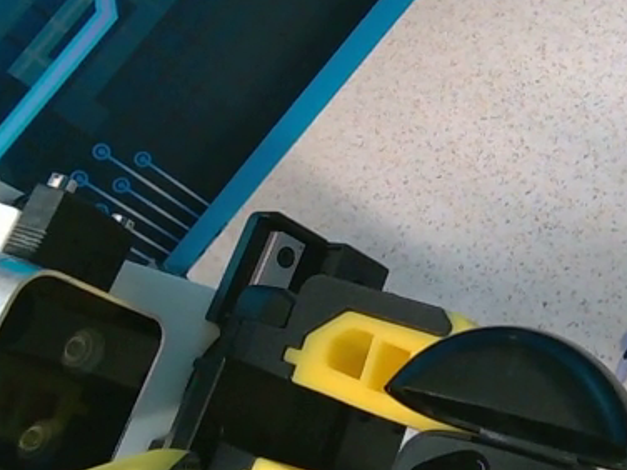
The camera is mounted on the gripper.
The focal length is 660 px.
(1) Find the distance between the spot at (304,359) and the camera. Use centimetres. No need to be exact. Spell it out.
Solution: Fifteen centimetres
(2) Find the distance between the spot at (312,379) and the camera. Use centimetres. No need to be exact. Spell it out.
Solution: Fourteen centimetres
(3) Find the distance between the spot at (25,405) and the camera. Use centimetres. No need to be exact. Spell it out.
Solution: Twelve centimetres
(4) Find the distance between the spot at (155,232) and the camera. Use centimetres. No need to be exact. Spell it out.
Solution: Seventy-nine centimetres
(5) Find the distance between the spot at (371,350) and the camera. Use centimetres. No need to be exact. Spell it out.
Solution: Fourteen centimetres
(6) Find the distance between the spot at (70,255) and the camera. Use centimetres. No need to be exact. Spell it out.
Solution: Fourteen centimetres
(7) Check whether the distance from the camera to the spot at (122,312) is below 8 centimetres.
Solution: No
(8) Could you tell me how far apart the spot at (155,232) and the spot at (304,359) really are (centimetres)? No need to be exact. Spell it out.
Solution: Sixty-seven centimetres
